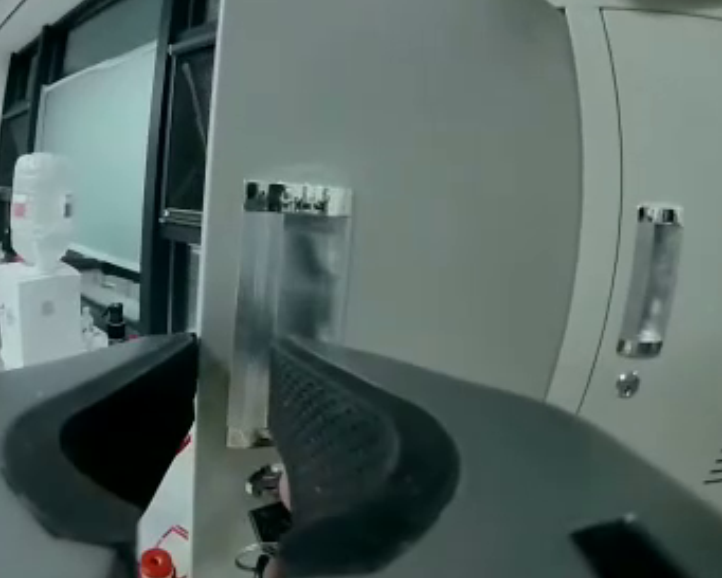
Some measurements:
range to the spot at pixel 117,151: 1262 mm
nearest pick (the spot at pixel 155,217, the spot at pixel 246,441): The spot at pixel 246,441
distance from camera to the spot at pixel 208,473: 124 mm
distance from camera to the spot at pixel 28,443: 37 mm
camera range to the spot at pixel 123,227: 1342 mm
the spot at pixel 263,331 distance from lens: 117 mm
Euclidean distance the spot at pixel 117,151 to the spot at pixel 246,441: 1847 mm
